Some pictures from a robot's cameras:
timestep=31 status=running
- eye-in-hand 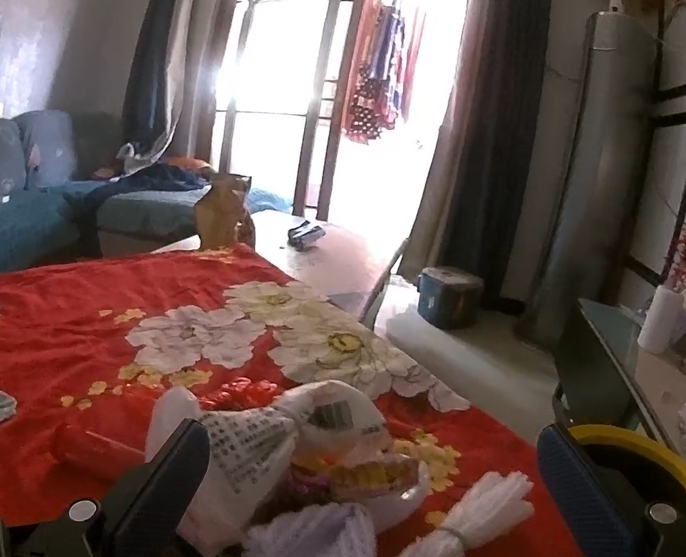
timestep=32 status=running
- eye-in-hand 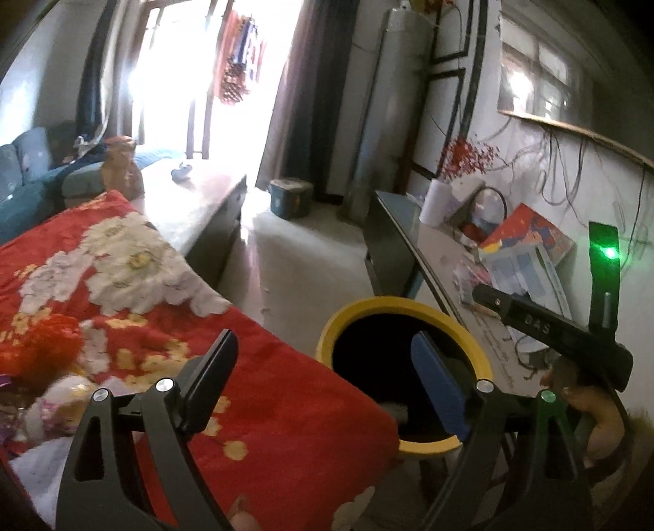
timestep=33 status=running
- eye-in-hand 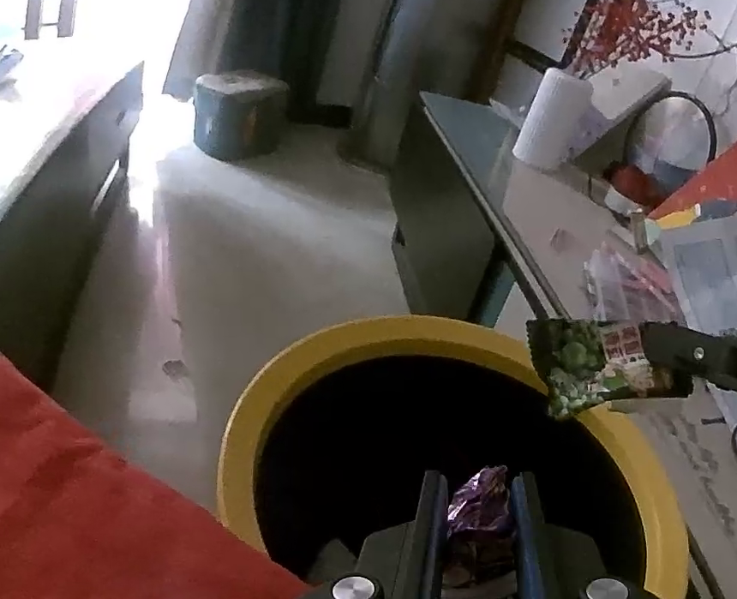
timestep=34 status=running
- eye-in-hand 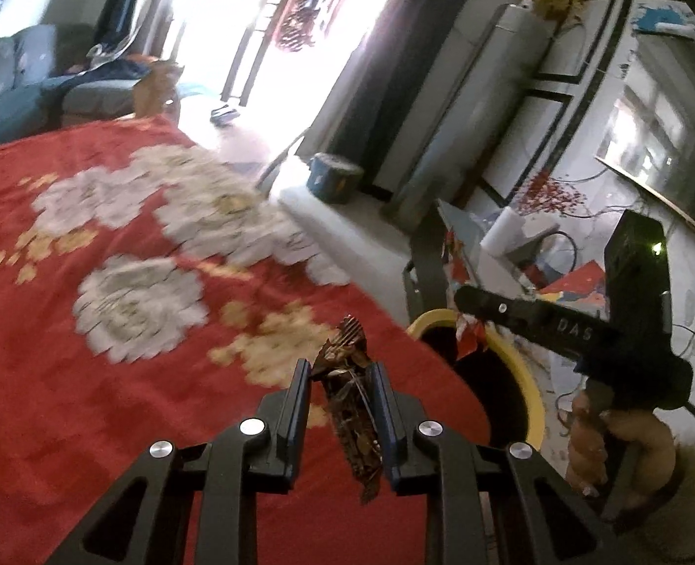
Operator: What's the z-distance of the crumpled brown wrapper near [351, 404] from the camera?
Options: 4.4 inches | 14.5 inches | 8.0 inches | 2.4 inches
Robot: 4.4 inches
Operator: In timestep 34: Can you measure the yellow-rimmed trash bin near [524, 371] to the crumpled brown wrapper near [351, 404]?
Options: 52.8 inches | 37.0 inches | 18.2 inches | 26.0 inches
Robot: 18.2 inches
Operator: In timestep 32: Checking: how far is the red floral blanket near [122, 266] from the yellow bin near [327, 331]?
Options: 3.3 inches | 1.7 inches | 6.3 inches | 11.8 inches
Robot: 11.8 inches
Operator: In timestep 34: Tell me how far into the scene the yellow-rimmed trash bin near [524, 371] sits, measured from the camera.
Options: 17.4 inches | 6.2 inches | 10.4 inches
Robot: 17.4 inches
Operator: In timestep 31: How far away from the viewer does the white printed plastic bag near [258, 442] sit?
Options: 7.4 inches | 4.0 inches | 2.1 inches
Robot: 7.4 inches
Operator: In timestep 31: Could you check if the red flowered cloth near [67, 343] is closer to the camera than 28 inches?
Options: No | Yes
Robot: Yes
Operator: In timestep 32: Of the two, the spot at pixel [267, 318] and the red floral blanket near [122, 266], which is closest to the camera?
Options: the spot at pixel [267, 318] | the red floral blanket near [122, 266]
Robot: the red floral blanket near [122, 266]
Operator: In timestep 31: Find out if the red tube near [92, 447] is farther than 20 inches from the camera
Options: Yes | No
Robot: No
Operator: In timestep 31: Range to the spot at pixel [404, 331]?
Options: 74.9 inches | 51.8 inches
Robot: 74.9 inches
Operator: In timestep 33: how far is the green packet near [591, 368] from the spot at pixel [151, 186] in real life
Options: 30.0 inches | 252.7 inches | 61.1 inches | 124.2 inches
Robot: 61.1 inches
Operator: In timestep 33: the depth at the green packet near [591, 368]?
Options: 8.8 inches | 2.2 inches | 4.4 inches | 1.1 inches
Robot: 8.8 inches
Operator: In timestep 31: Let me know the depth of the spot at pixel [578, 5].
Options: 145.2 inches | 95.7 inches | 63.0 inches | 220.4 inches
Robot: 63.0 inches
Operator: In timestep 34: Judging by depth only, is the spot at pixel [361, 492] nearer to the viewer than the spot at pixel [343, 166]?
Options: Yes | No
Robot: Yes
